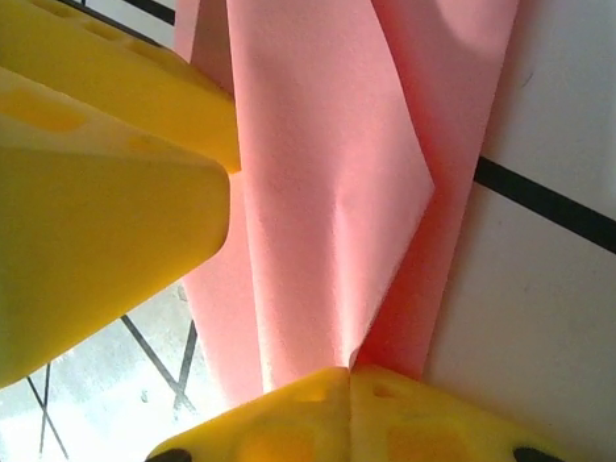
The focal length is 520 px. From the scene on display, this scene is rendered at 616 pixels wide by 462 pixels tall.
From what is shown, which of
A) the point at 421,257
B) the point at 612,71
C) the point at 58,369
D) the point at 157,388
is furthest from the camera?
the point at 58,369

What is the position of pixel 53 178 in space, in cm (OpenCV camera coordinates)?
(-3.1, -0.6, 6.4)

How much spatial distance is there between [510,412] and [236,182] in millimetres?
77

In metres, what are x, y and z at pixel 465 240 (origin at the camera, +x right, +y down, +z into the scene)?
(0.025, 0.001, 0.082)

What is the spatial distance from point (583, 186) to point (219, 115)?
7.9 centimetres

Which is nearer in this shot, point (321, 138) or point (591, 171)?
point (591, 171)

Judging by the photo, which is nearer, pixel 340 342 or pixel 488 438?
pixel 488 438

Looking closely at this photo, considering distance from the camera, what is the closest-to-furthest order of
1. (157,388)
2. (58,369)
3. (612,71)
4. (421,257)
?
1. (612,71)
2. (421,257)
3. (157,388)
4. (58,369)

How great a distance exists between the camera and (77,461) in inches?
9.24

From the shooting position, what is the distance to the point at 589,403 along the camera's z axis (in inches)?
2.81

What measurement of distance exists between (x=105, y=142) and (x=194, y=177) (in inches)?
0.52

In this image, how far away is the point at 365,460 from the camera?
0.063m

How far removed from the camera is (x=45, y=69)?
4.44 inches

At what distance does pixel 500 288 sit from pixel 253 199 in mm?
53

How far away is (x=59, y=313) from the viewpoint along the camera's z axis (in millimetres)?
71

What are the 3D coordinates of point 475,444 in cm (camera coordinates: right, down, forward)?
(2.1, 2.7, 6.5)

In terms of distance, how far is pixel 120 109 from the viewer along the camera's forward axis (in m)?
0.116

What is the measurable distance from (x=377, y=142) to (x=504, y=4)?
0.094ft

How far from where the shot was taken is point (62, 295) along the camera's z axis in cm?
7.0

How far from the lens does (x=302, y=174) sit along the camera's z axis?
10.0cm

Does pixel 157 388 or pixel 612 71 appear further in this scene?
pixel 157 388

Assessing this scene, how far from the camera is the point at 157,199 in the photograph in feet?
0.244

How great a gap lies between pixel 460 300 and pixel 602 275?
2.3 cm
